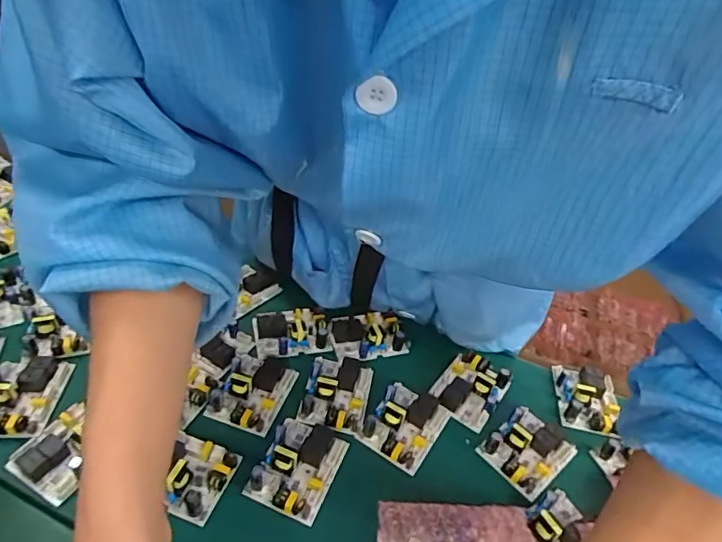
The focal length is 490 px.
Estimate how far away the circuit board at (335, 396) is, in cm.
47.5
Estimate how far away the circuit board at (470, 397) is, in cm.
49.9
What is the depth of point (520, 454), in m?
0.436
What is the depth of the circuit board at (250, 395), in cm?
46.8
